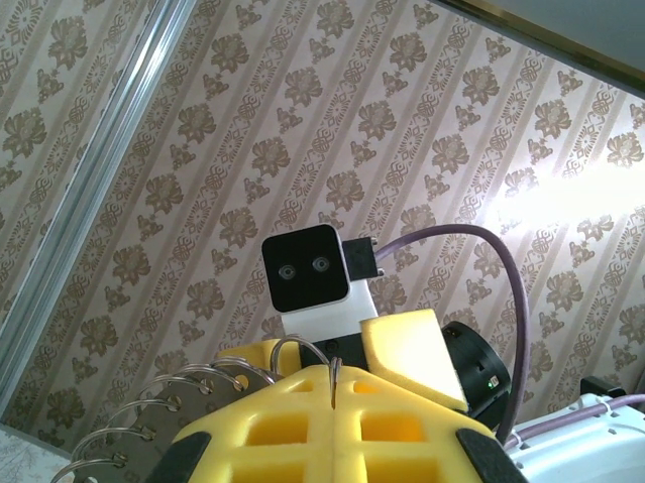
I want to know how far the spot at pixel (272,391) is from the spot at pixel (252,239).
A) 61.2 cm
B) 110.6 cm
A)
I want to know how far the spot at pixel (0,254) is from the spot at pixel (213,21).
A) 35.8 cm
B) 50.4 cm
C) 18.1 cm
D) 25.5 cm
B)
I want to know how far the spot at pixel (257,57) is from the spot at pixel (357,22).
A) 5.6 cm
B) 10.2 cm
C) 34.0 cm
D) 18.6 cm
D)
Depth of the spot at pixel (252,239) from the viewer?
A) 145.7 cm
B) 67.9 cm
B)
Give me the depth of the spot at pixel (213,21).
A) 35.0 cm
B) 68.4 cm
B)
